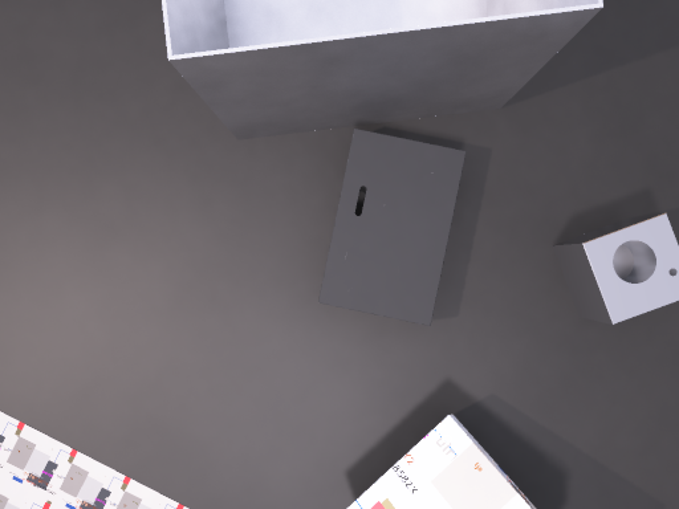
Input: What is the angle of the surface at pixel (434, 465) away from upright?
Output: 67°
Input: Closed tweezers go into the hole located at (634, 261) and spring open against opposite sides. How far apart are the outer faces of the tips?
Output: 29 mm
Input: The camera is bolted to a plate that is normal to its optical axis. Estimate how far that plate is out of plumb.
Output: 89°
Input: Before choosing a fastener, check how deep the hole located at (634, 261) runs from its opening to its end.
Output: 25 mm
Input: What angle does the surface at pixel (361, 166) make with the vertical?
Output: 90°
